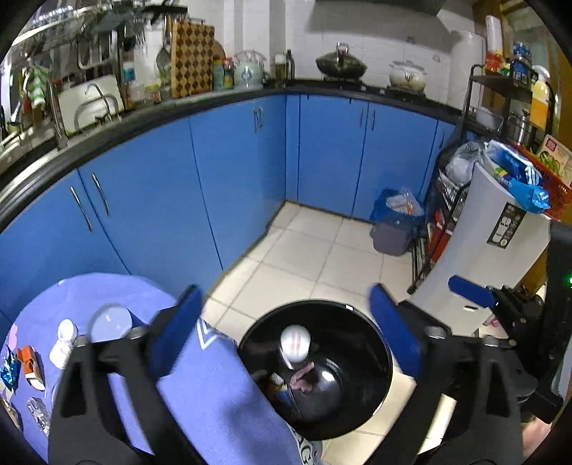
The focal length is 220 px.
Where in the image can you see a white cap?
(295, 344)

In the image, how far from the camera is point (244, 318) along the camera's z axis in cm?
85.6

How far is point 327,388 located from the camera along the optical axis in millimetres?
394

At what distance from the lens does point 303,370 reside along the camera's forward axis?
1.404ft

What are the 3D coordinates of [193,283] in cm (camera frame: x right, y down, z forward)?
(-35.9, 21.2, 80.4)

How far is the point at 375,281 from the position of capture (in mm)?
1004

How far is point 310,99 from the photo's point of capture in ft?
3.373

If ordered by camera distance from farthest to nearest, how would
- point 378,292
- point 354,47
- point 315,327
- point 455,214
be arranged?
point 354,47 → point 455,214 → point 315,327 → point 378,292

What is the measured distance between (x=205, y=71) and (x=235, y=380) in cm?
131.9

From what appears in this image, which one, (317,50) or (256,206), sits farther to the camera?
(317,50)

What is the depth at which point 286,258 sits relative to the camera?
3.706 feet

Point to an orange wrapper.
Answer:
(30, 364)

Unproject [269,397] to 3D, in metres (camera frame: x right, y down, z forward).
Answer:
(-0.032, 0.344, 0.359)

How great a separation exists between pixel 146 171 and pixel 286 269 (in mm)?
781

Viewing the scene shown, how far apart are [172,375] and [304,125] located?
1234mm

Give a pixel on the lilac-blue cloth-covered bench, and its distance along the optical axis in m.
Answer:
[214, 393], 0.165 m

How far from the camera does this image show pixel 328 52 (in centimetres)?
119.8

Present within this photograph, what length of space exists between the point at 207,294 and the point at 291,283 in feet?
1.275

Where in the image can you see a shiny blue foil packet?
[9, 368]

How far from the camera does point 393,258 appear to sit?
1119mm

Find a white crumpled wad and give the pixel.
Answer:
(64,345)

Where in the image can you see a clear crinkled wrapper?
[37, 411]

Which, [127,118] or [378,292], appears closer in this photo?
[378,292]
